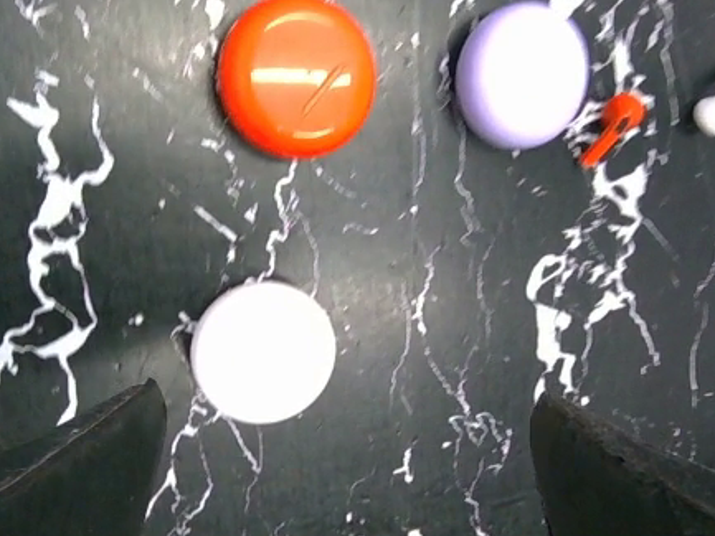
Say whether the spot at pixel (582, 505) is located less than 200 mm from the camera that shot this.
yes
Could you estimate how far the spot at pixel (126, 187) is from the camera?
206 mm
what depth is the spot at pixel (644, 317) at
297 mm
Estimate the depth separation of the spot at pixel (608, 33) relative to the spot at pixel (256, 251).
35 mm
